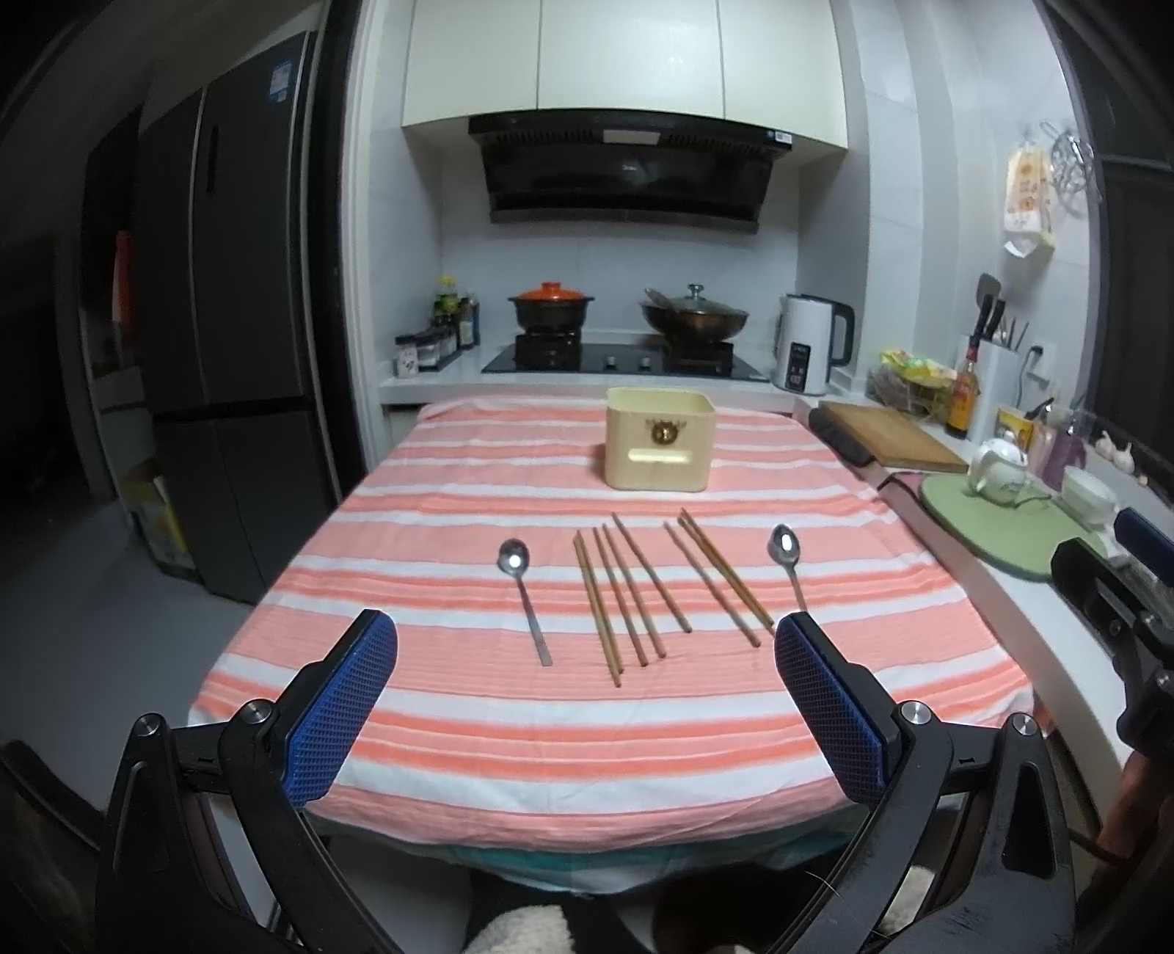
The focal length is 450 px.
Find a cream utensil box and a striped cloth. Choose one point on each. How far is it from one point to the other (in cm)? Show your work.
Cream utensil box: at (658, 428), depth ≈ 63.6 cm
Striped cloth: at (486, 756), depth ≈ 29.0 cm
Difference across the image ≈ 33.5 cm
Depth difference = 63.6 − 29.0 = 34.6 cm
Distance = √(difference across the image² + depth difference²) = √(33.5² + 34.6²) = 48.2 cm
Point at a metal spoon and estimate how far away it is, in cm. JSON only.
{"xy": [515, 555], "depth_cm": 50.1}
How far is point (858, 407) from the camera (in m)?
0.865
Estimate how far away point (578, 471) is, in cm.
73.6
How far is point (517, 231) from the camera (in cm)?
136.8
